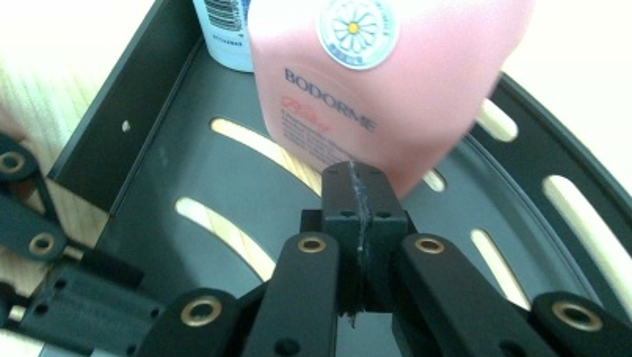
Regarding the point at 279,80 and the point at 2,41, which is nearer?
the point at 279,80

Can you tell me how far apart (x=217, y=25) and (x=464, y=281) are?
0.135 metres

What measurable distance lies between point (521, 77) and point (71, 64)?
230mm

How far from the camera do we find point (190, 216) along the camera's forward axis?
13.7 centimetres

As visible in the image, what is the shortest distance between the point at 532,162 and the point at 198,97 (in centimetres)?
14.6

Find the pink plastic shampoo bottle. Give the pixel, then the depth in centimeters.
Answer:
[385,75], 7.8 centimeters

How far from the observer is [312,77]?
9.0 cm

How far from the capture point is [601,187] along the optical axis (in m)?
0.114

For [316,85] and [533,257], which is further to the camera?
[533,257]

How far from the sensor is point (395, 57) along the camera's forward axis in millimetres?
74

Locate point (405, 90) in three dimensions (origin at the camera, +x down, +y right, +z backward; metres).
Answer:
(-0.020, 0.020, -0.078)

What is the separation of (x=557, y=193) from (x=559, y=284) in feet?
0.119

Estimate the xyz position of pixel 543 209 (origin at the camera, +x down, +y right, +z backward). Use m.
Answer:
(0.013, 0.094, -0.140)

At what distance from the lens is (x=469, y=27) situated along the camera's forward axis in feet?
0.216

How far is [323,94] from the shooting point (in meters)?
0.093

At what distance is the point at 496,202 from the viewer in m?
0.146

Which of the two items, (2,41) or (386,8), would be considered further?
(2,41)

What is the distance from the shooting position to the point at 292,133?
0.359 ft

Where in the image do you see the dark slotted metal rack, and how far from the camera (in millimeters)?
[173,157], 146 millimeters
